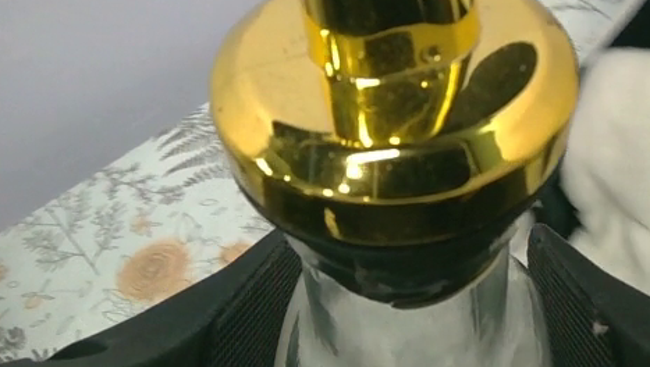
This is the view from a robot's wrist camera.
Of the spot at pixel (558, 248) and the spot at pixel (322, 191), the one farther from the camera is the spot at pixel (558, 248).
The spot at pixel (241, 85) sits 7.3 centimetres from the camera.
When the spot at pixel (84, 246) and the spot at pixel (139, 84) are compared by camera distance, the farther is the spot at pixel (139, 84).
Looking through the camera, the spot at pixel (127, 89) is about 50.7 centimetres away.
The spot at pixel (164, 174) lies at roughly 45.7 centimetres from the camera.
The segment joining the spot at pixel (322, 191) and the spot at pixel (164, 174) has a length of 40.8 centimetres.
